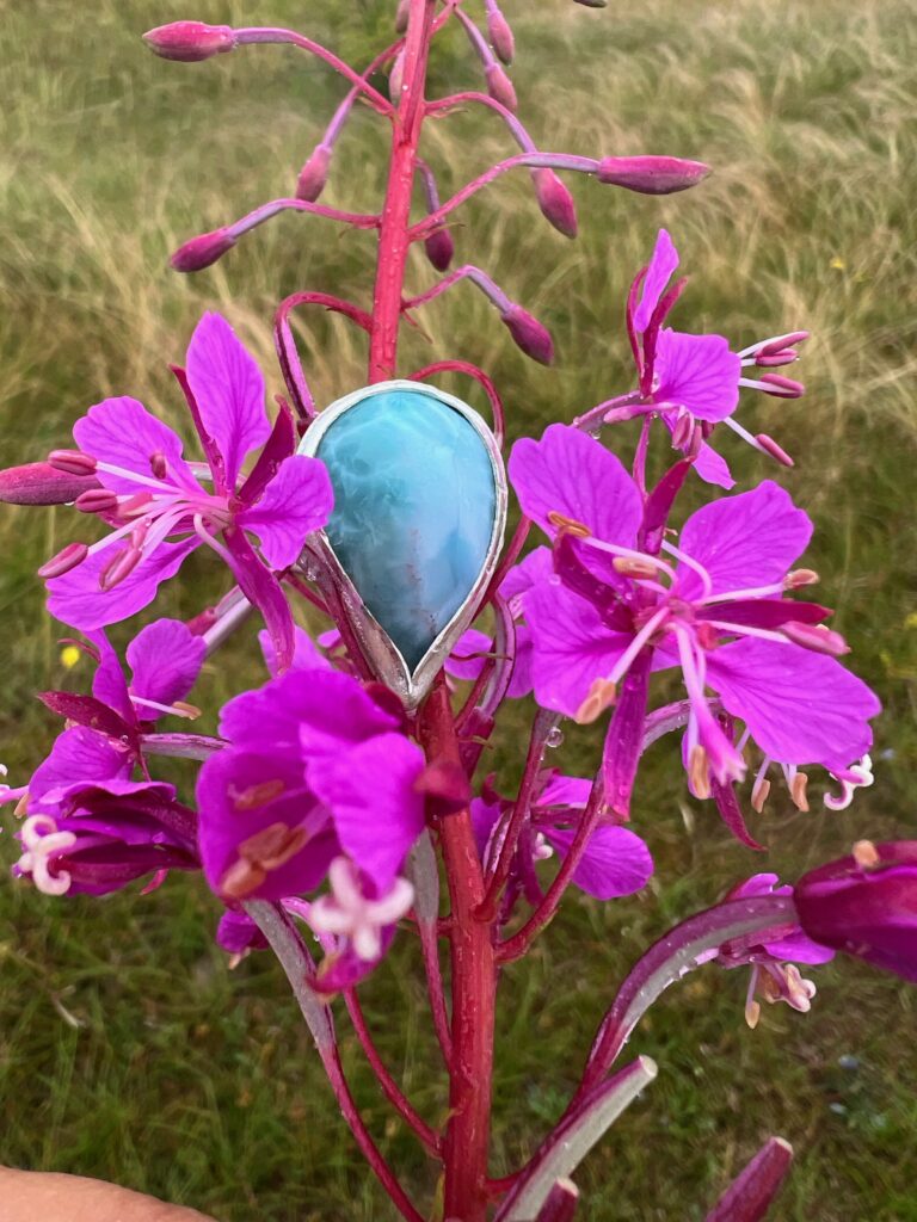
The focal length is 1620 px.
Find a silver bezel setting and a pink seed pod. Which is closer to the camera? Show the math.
Silver bezel setting: at (349, 592), depth ≈ 12.8 cm
Pink seed pod: at (652, 173), depth ≈ 15.3 cm
Depths: 12.8 < 15.3
Closer to the camera: silver bezel setting
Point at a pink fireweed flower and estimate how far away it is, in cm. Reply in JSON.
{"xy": [681, 618], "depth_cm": 12.7}
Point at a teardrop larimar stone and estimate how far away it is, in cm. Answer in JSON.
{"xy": [410, 510], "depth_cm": 12.7}
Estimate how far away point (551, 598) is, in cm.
12.6
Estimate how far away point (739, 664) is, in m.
0.130
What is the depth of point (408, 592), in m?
0.127
